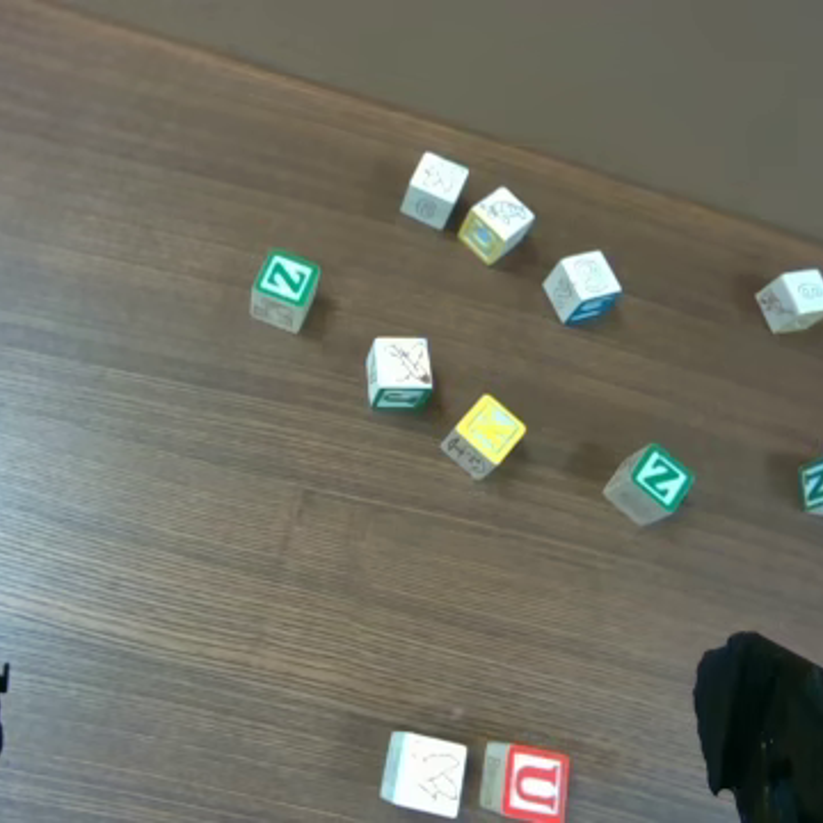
[request] Would you agree or disagree that, from the camera's view, the pale cube seen at 437,181 is not on the gripper's left?
[reply] agree
[request] If the gripper were directly over the pale cube seen at 437,181 but should be over the neighbour cube seen at 579,286, which way should it shift to correct the error, left or right?
[reply] right
[request] Suppose another picture is butted against this photo's left edge. Is the neighbour cube seen at 579,286 nearer that shared border than the opposite edge?
[reply] no
